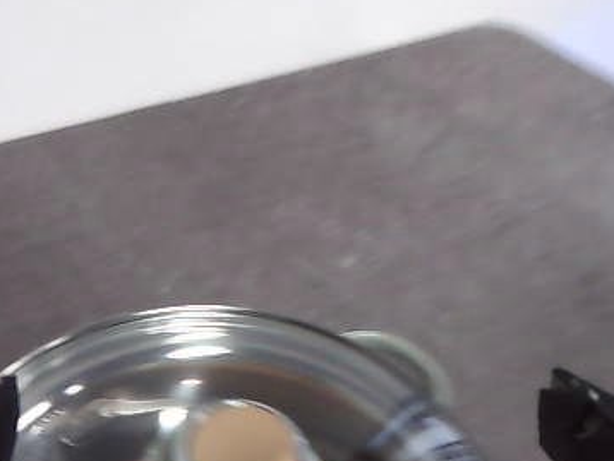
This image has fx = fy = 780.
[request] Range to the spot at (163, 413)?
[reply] Maybe 37.2 centimetres.
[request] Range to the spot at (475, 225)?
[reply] Maybe 70.4 centimetres.
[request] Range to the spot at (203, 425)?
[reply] Maybe 27.0 centimetres.
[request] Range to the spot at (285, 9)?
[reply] Maybe 82.5 centimetres.
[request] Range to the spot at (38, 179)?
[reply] Maybe 65.8 centimetres.
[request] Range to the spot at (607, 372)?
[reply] Maybe 58.9 centimetres.
